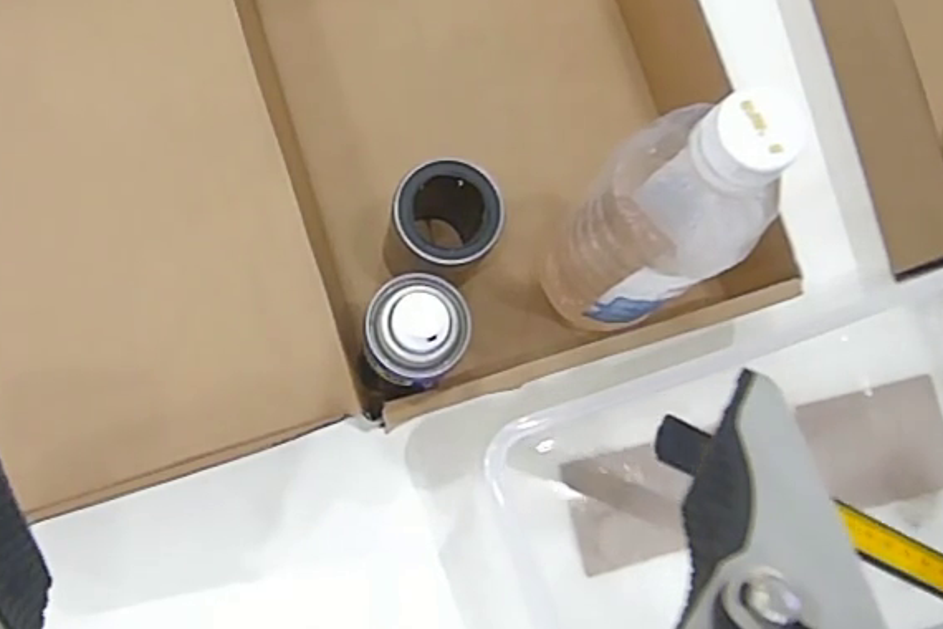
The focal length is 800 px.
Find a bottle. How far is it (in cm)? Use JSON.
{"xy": [685, 197], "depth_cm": 27.8}
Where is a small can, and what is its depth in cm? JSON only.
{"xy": [414, 338], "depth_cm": 32.1}
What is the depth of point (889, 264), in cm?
43.8
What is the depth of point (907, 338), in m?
0.431
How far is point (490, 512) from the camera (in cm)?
41.4
